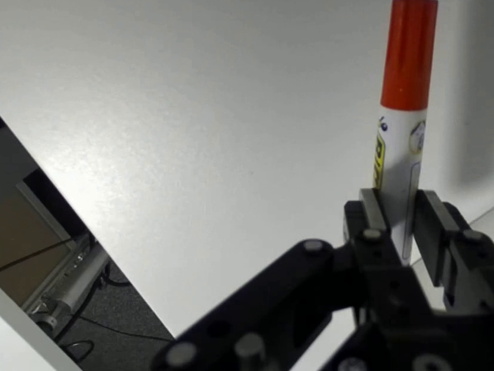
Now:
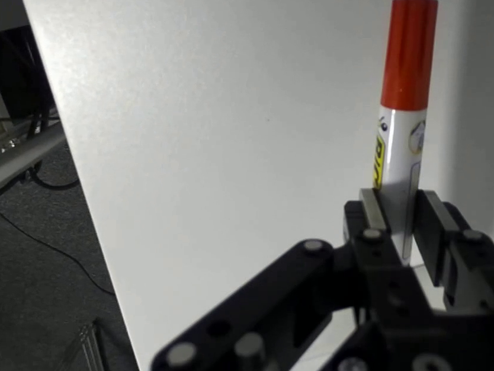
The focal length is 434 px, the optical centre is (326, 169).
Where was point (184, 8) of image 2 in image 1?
[150, 111]
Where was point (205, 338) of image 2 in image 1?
on the gripper
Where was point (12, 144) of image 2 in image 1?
[80, 258]
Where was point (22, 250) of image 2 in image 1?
[124, 347]
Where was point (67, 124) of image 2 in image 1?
[98, 235]
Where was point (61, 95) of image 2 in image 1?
[84, 213]
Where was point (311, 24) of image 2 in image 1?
[252, 85]
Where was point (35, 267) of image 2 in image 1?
[140, 359]
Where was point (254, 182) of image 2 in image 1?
[263, 228]
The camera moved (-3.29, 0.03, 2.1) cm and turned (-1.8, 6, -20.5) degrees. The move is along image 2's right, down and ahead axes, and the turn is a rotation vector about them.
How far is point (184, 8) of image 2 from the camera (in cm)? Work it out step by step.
Match in image 1: (150, 111)
Lens distortion: small
With the camera's turn undone = (150, 111) rotated by (1.8, -6, 20.5) degrees = (130, 25)
Parallax in x = 130 - 184 = -54 px
Pixels from centre = 130 - 326 = -196 px
Depth = (focal length * move right - pixels from centre * move ahead) / parallax = (434 * (-3.29) - (-196) * 2.1) / (-54) = (-1427.86 - (-411.6)) / (-54) = -1016.26 / (-54) = 18.8 cm
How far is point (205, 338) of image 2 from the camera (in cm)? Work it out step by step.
Match in image 1: it moves with the camera, so can't triangulate
Depth ≈ 8.9 cm
